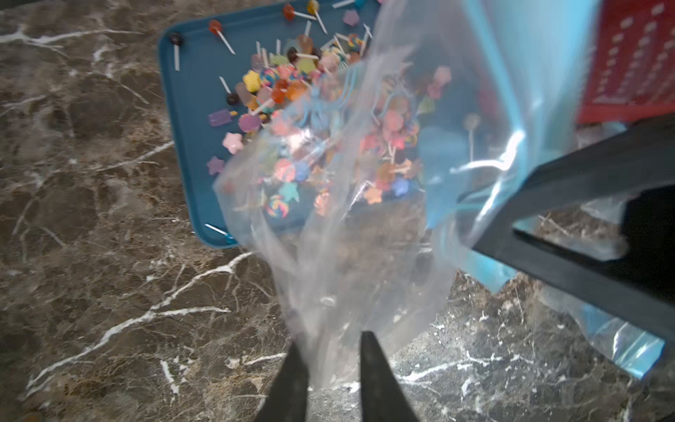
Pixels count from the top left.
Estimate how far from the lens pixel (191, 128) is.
The camera is 291 mm from pixel (191, 128).

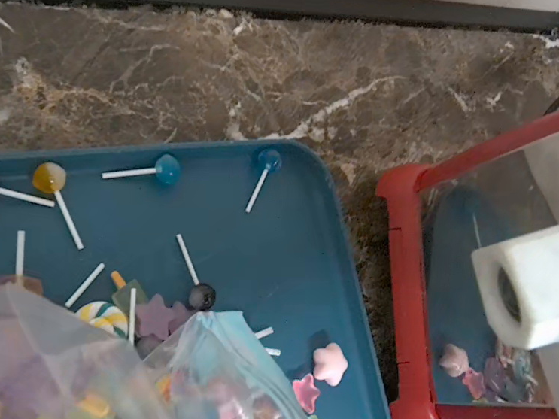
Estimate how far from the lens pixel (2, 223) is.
The camera is 233 mm from pixel (2, 223).

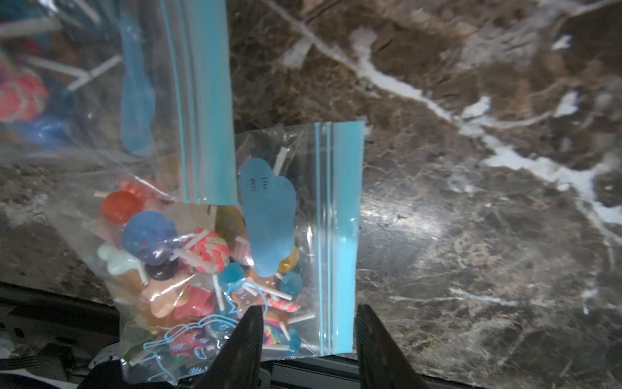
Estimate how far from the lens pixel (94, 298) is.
The camera is 161 mm from pixel (94, 298).

